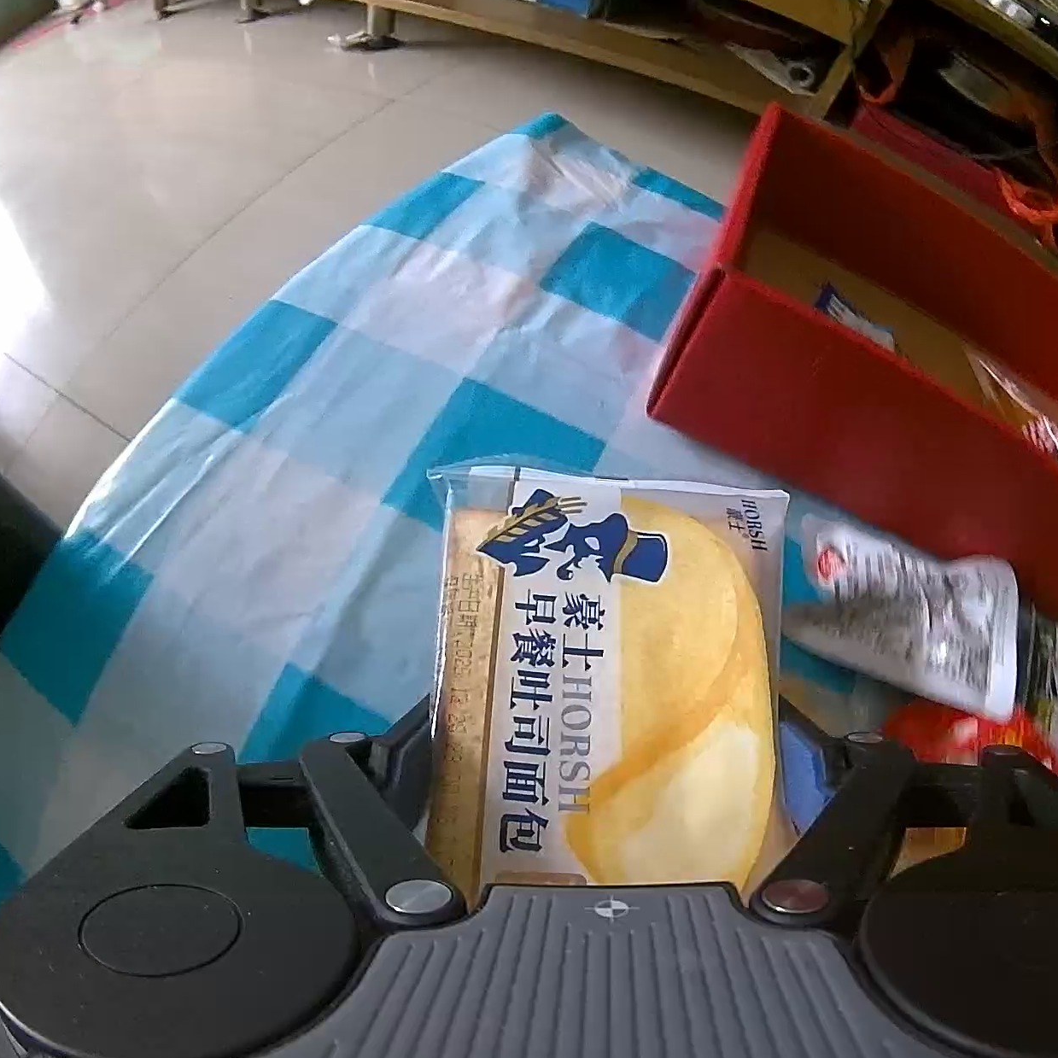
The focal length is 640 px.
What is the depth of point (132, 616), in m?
0.16
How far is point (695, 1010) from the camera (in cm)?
4.5
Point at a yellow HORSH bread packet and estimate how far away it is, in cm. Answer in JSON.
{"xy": [610, 637], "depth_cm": 12.9}
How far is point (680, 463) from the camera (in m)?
0.22
